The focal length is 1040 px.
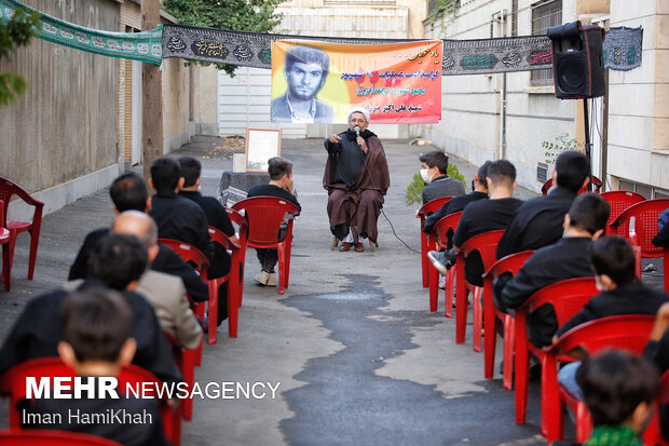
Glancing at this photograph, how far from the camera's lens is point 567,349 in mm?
4449

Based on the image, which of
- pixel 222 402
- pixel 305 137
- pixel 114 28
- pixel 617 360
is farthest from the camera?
pixel 305 137

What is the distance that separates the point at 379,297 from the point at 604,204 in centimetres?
429

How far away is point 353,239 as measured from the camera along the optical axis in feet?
40.7

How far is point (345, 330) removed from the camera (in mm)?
8031

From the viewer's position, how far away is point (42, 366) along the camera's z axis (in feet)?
11.5

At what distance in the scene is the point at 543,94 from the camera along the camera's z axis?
59.3 ft

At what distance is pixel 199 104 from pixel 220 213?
96.1ft

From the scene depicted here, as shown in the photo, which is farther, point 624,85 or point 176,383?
point 624,85

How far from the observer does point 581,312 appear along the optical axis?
456 centimetres

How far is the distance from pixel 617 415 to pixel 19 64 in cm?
1102

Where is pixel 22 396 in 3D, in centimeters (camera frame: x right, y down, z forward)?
(-109, 61, 362)

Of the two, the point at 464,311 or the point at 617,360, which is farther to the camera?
the point at 464,311

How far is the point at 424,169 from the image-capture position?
10.0m

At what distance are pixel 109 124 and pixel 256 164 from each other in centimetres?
693

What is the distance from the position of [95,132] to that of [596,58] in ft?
32.5

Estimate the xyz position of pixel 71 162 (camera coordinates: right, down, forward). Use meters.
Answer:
(-4.00, -0.92, 15.76)

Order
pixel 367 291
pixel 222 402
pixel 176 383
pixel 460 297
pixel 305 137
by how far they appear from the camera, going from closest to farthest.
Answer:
1. pixel 176 383
2. pixel 222 402
3. pixel 460 297
4. pixel 367 291
5. pixel 305 137

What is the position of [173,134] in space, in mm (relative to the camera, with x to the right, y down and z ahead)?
(-4459, -2446, 28641)

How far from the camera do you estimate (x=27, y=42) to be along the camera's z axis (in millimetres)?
4496

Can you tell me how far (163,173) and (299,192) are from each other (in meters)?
12.3

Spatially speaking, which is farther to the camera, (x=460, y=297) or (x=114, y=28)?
(x=114, y=28)

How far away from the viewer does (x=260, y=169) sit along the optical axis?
499 inches
